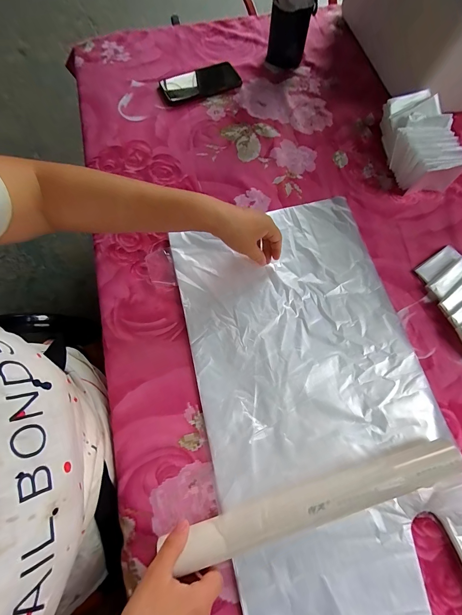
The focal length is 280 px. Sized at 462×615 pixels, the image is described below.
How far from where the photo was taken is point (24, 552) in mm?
191

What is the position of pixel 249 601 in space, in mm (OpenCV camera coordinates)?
(20, 320, 304)

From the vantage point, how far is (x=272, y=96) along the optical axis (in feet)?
1.88

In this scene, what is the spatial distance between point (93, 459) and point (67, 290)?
928 millimetres

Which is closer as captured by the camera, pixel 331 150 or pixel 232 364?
pixel 232 364

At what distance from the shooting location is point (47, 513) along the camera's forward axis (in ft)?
0.69

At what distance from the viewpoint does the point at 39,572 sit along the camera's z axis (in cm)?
19.5

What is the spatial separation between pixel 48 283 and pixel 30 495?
1.04 meters

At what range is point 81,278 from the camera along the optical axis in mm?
1068

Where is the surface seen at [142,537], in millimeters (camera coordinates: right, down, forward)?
(-104, 269, 327)

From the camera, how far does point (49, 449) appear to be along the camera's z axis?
22.3cm

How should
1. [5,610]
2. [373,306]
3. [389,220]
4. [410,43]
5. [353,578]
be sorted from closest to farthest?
[5,610] < [353,578] < [373,306] < [389,220] < [410,43]

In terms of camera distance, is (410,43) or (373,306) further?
(410,43)

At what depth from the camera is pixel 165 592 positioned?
256mm

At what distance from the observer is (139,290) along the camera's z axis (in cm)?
43.4

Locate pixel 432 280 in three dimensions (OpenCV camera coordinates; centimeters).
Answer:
(31.6, -4.2, 43.9)

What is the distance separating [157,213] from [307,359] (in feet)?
0.90

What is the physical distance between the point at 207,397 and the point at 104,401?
152mm

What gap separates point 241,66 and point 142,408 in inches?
28.03

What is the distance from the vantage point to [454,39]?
45.2cm

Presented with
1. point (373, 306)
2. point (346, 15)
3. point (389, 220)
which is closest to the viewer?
point (373, 306)

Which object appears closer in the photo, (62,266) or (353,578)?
(353,578)

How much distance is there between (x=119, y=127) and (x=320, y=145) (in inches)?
15.31
